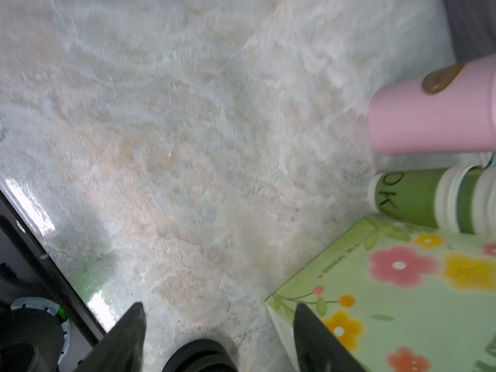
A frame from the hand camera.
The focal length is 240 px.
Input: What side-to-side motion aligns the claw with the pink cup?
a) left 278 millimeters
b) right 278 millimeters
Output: b) right 278 millimeters
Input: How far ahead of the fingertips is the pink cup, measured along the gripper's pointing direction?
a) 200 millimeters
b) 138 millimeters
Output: a) 200 millimeters
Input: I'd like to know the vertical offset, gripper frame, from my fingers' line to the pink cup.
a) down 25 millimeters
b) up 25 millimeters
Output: b) up 25 millimeters
